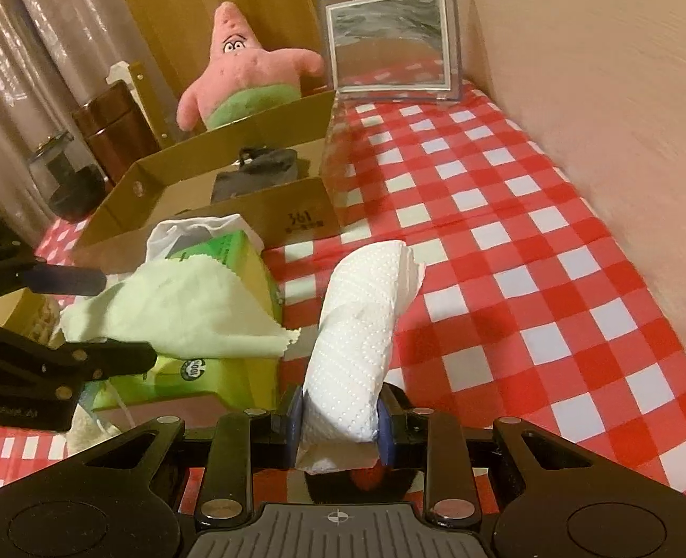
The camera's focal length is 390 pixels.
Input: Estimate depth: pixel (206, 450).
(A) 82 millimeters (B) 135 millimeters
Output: A
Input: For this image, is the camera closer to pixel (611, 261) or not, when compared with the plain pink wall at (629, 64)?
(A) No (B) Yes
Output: A
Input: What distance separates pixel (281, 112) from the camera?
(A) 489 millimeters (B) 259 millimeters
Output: A
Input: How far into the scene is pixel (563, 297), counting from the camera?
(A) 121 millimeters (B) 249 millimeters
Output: B
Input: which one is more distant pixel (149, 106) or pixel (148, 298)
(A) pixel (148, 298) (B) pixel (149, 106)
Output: B
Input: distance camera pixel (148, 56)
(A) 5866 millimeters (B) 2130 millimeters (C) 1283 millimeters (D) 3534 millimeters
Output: C
